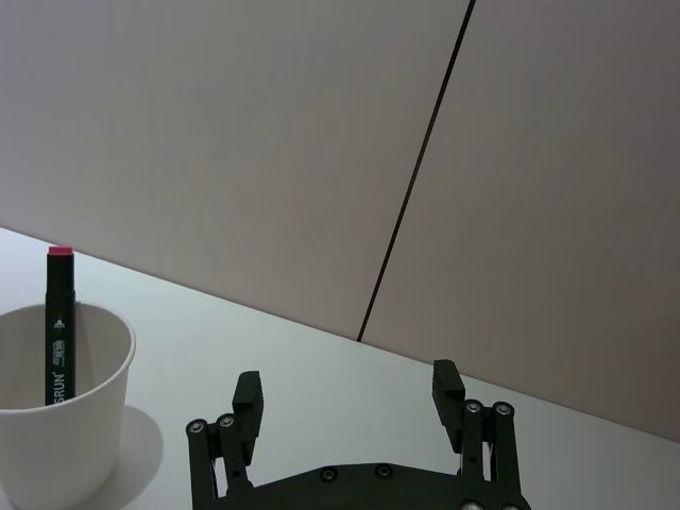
depth of the surface at (429,78) = 35.5 centimeters
front-most of the surface at (30,308), the surface at (302,19) = the surface at (30,308)
the surface at (88,242) depth (from camera) = 50.2 centimeters
which farther the surface at (392,139) vs the surface at (82,278) = the surface at (82,278)
